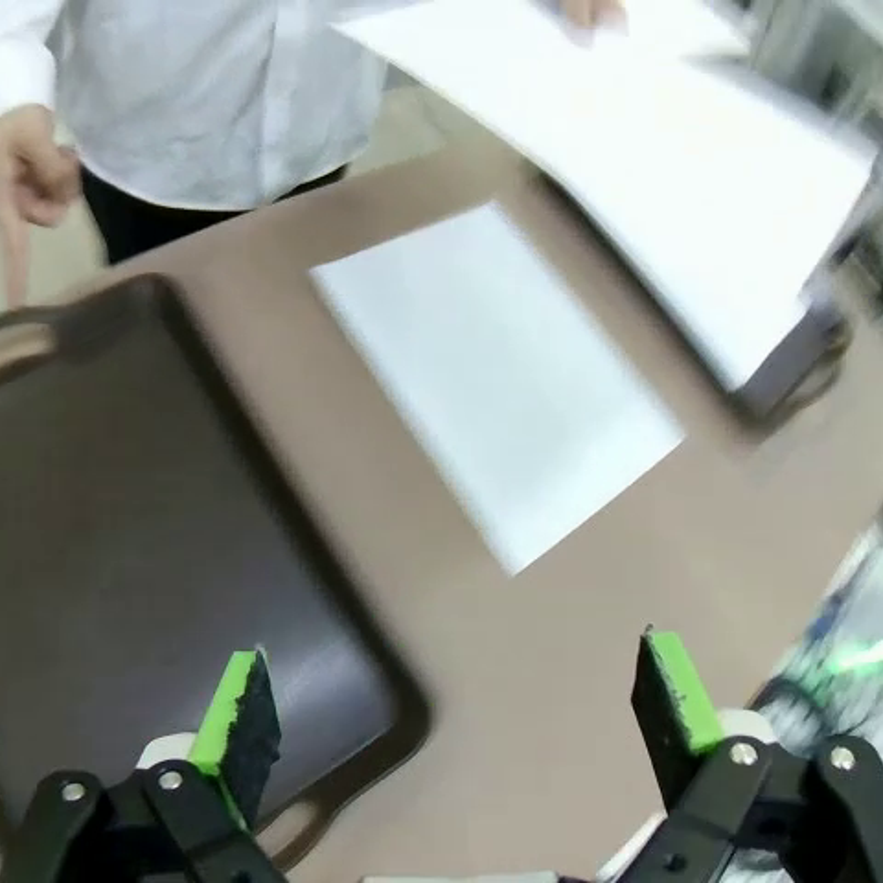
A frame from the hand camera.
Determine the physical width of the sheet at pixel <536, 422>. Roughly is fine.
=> 30 cm
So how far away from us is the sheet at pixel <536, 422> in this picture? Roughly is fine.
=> 54 cm
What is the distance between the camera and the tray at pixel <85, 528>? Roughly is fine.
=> 40 cm
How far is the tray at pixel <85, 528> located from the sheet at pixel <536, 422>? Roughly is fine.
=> 36 cm
